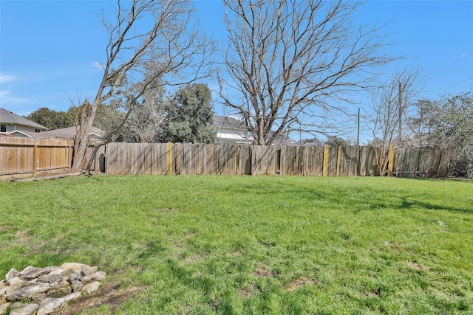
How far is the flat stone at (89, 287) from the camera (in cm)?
208.8
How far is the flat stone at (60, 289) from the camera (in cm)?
201.8
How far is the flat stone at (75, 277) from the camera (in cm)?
215.2
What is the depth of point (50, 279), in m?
2.090
